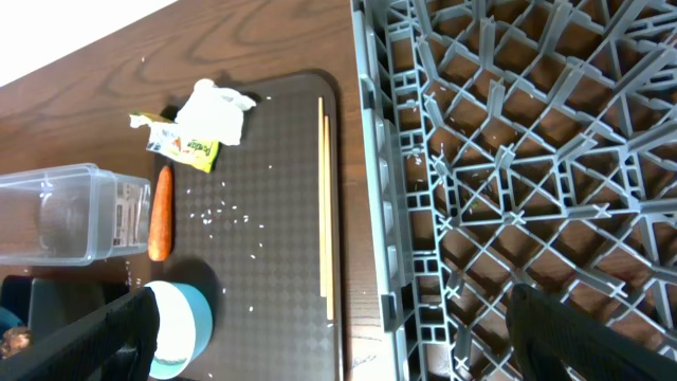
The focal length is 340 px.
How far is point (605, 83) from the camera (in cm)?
30.5
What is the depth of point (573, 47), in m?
0.321
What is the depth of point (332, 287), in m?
0.398
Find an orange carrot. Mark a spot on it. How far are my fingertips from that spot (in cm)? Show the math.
Where the fingertips would meet: pixel (334, 314), depth ≈ 9.5 cm
Orange carrot: pixel (161, 220), depth ≈ 48.7 cm
Ahead = object depth - fingertip depth = 48.7 - 9.5 = 39.2 cm
Right of the fingertips ≈ -24.8 cm
Down from the fingertips ≈ 1.1 cm
Straight-line distance = √(ahead² + right² + down²) = √(39.2² + (-24.8)² + 1.1²) = 46.4 cm
